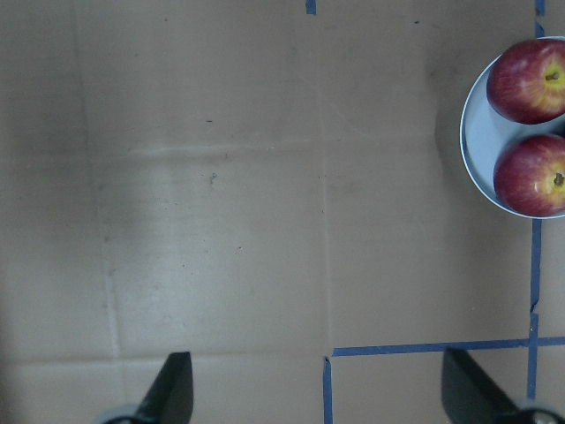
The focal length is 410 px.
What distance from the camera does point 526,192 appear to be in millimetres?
384

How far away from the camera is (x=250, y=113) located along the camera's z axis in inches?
17.33

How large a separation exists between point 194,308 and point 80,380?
0.532ft

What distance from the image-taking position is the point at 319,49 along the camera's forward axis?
0.430 m

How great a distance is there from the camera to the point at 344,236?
1.498 ft

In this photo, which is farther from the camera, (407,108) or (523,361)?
(523,361)

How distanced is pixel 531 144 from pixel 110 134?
16.78 inches

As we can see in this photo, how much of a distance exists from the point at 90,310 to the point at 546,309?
520 millimetres

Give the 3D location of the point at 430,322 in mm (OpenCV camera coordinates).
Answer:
(168, 125, 469)

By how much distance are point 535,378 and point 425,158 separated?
0.954ft

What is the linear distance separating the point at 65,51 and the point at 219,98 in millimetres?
170

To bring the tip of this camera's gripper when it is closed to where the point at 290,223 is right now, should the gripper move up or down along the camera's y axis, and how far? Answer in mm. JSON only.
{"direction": "up", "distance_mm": 46}

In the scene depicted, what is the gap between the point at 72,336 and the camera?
0.473m

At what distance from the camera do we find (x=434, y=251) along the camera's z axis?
1.501 ft

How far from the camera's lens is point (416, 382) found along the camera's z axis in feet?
1.571

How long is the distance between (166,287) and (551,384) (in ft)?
1.516

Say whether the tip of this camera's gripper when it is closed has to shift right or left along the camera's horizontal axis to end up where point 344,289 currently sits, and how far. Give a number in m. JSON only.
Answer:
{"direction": "right", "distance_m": 0.057}

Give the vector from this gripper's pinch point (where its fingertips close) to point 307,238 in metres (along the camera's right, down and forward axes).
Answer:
(0.015, -0.029, 0.297)

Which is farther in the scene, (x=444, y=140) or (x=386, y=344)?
(x=386, y=344)

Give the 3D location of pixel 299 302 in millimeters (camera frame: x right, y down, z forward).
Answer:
(18, 102, 467)

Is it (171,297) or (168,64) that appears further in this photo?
(171,297)

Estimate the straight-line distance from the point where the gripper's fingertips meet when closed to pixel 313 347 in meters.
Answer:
0.329

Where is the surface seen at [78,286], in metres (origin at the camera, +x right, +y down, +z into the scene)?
(-0.234, 0.084, 0.466)

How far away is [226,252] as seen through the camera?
1.511 ft

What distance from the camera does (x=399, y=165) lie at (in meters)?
0.445
